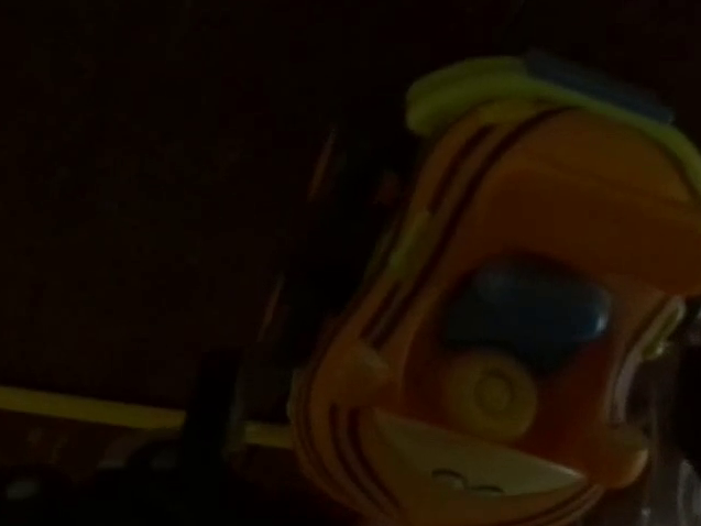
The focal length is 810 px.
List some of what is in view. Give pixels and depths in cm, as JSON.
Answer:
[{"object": "yellow pencil", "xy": [43, 400], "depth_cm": 25.3}, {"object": "toy car", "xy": [527, 187], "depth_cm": 15.9}]

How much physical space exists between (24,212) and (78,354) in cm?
4.9

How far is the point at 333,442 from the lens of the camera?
18.7 centimetres

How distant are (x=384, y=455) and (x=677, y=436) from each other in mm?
62

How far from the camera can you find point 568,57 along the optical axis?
0.199m

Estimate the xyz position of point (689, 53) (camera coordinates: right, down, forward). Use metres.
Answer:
(0.080, -0.050, 0.197)

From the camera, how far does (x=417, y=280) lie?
17.5cm

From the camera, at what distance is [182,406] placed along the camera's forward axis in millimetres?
253

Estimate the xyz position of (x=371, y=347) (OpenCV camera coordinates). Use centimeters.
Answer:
(0.4, 1.9, 17.8)

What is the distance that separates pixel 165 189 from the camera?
0.219m

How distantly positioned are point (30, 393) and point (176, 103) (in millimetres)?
110

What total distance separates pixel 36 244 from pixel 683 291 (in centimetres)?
17.0

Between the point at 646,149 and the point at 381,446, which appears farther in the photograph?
the point at 381,446

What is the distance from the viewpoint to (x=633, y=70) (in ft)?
0.655

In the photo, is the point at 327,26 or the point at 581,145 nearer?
the point at 581,145

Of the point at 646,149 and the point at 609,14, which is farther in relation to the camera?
the point at 609,14

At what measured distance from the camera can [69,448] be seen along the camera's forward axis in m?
0.264

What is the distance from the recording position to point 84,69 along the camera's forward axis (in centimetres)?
20.5
